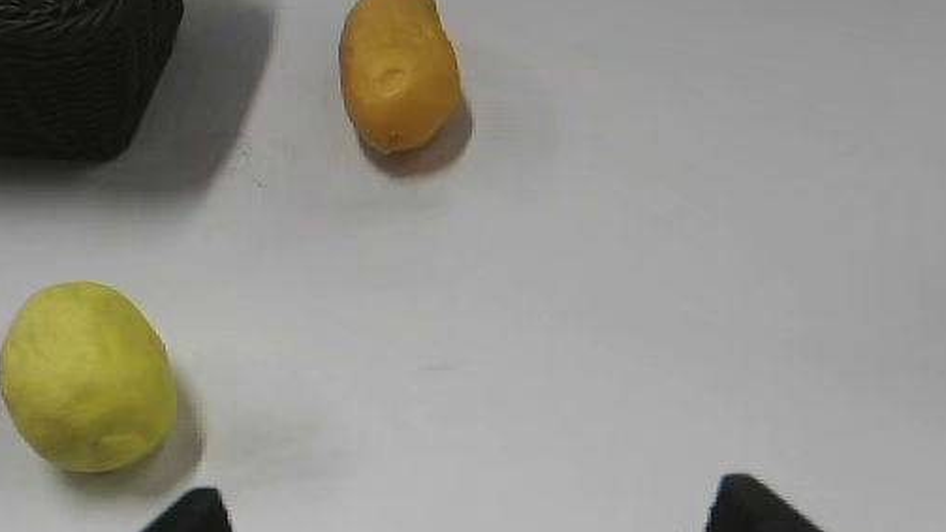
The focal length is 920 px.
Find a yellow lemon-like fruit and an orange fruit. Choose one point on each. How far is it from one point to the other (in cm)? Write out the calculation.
Yellow lemon-like fruit: at (89, 375), depth ≈ 33.3 cm
Orange fruit: at (399, 66), depth ≈ 45.7 cm
Difference in the image plane ≈ 18.2 cm
Depth difference = 45.7 − 33.3 = 12.4 cm
Distance = √(difference in the image plane² + depth difference²) = √(18.2² + 12.4²) = 22.0 cm
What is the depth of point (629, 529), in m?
0.365
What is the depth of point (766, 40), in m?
0.556
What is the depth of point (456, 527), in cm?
36.4
